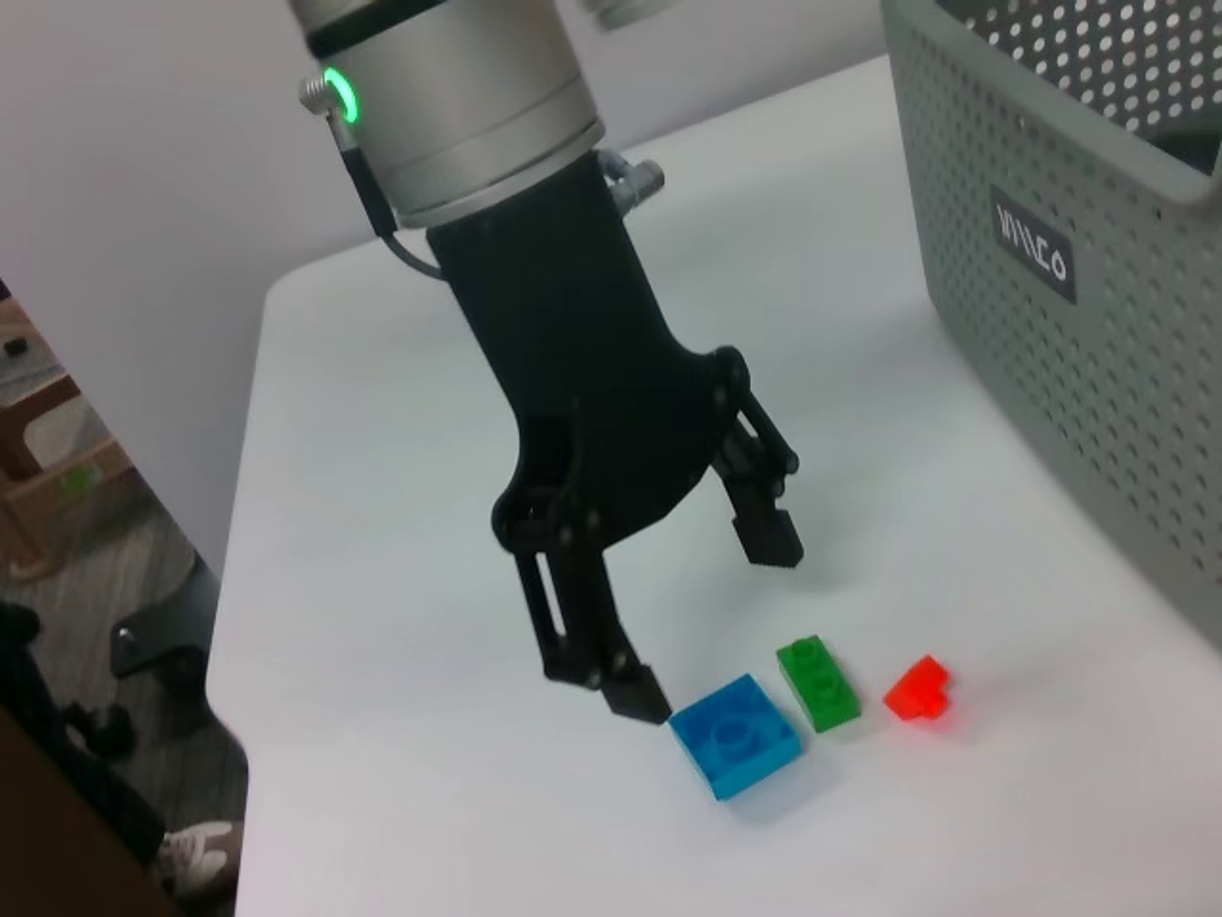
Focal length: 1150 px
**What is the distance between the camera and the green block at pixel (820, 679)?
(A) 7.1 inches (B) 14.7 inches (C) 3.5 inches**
B

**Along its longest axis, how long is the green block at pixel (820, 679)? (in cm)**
3.1 centimetres

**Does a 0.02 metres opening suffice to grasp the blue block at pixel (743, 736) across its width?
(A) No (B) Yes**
A

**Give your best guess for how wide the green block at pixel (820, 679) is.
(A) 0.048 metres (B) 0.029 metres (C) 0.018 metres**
C

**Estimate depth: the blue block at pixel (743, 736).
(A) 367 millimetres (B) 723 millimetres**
A

